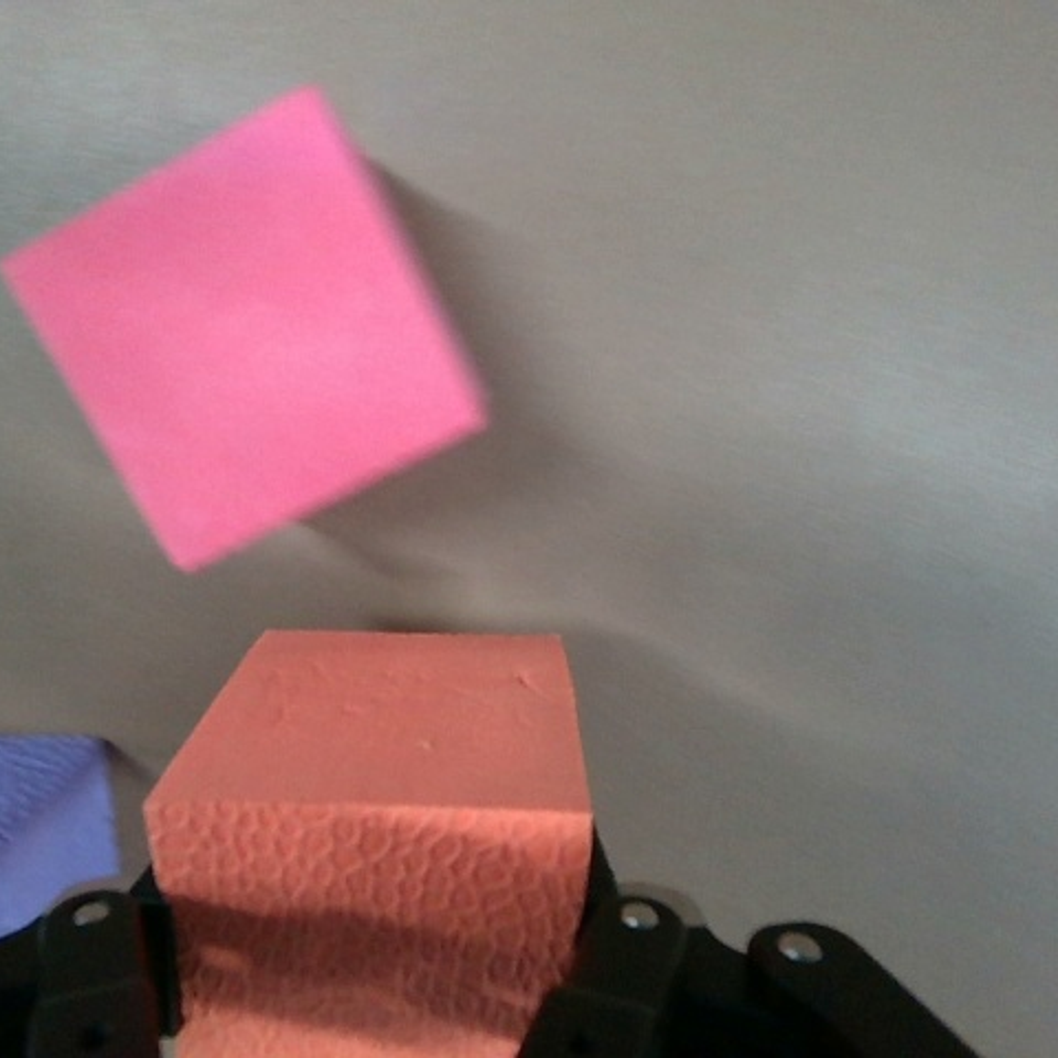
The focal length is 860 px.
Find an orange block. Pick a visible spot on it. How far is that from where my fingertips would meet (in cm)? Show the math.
Where the fingertips would meet: at (394, 861), depth ≈ 16.4 cm
Orange block: at (369, 825), depth ≈ 11.4 cm
Ahead = object depth − fingertip depth = 11.4 − 16.4 = -5.0 cm
Right of the fingertips ≈ 0.0 cm
Down from the fingertips ≈ -2.4 cm
Total distance = √(ahead² + right² + down²) = √((-5.0)² + 0.0² + (-2.4)²) = 5.5 cm
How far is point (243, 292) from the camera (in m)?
0.14
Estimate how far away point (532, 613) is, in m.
0.21
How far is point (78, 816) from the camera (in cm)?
21.1
